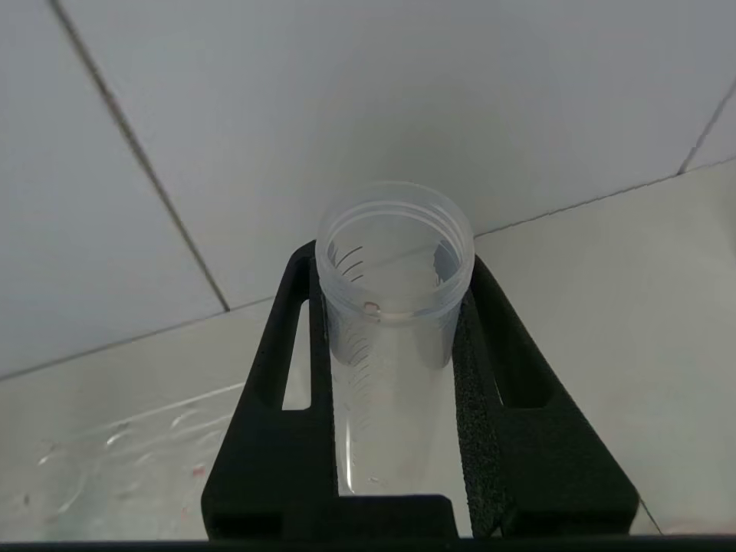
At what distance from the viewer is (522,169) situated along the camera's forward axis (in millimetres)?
366

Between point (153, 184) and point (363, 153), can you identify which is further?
point (363, 153)

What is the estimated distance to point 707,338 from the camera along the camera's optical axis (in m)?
0.36

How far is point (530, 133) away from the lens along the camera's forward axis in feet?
1.10

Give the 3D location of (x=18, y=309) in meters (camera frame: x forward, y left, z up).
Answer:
(0.320, 0.234, -0.022)

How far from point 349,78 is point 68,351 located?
297 mm

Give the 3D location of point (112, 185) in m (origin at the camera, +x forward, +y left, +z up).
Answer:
(0.268, 0.143, 0.050)

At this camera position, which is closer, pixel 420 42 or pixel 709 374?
pixel 420 42

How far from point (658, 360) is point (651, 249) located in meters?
0.10

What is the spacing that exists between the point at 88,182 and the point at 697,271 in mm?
428

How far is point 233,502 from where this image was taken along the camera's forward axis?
64 mm

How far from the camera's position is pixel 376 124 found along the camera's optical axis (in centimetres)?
29.2

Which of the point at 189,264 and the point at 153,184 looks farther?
the point at 189,264

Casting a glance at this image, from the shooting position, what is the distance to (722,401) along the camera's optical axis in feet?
1.10

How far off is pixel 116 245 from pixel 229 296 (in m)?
0.10

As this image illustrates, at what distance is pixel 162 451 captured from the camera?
327mm

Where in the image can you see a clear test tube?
[395,322]

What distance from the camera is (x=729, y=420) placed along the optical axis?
329 mm
